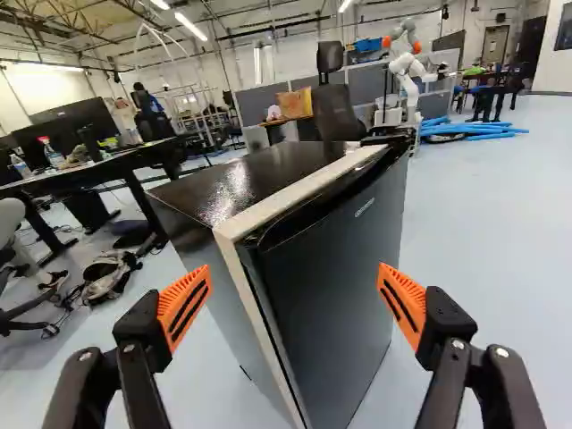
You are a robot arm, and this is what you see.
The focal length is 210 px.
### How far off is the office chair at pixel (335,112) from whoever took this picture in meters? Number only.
1.61

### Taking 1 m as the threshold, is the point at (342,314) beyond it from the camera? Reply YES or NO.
NO

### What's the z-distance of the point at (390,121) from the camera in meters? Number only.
2.81

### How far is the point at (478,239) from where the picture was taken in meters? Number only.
1.30

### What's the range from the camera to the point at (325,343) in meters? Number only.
0.40

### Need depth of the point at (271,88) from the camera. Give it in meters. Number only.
3.08

